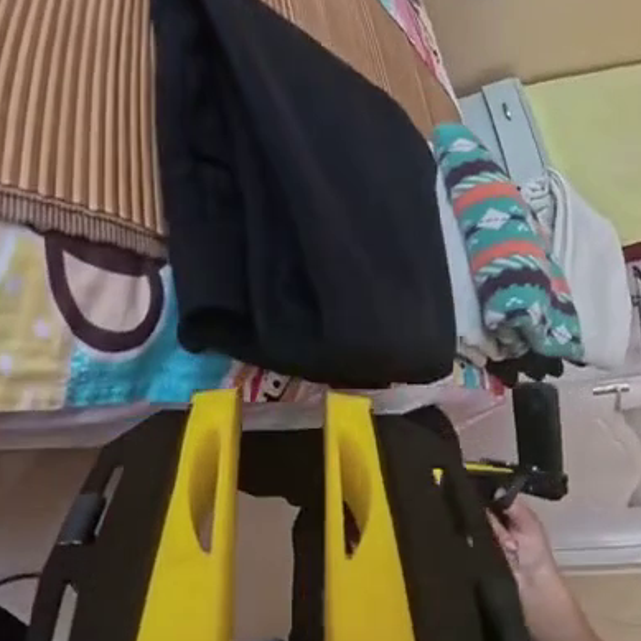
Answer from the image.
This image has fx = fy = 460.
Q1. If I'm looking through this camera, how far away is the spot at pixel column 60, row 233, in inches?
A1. Maybe 8.1 inches.

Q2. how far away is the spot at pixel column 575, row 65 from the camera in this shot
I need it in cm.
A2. It's roughly 228.1 centimeters from the lens.

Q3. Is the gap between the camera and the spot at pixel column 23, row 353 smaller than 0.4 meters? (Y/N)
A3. Y

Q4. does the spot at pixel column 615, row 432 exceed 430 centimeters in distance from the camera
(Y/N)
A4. N

